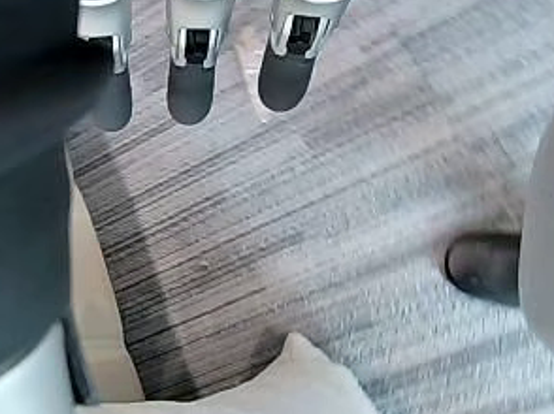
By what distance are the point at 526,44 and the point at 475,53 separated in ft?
0.13

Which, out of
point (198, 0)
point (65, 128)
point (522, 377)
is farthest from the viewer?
point (522, 377)

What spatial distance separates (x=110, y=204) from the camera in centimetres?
62.2

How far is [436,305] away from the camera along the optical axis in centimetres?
56.2

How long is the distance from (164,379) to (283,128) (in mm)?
281

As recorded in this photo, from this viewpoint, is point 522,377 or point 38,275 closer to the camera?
point 38,275

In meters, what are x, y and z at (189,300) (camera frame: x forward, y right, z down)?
(0.585, -0.089, 0.095)

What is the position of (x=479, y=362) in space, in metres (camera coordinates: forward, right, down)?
(0.556, 0.167, 0.131)

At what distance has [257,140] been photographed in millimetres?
596

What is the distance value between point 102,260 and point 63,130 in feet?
1.88

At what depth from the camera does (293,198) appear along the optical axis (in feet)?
1.92

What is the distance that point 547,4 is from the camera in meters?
0.56

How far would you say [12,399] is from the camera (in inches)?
2.42

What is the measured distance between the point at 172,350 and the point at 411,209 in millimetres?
268

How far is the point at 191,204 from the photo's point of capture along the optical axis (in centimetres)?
59.8

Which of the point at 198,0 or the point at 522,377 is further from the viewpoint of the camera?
the point at 522,377

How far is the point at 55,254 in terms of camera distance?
64 mm

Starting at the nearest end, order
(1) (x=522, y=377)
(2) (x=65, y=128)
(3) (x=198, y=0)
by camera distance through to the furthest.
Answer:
(2) (x=65, y=128) < (3) (x=198, y=0) < (1) (x=522, y=377)

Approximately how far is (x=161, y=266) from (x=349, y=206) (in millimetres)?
199

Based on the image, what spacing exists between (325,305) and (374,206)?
10.5 cm

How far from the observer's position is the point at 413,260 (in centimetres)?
56.7

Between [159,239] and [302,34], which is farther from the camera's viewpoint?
[159,239]

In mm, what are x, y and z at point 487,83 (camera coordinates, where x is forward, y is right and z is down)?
(570, 186, -114)
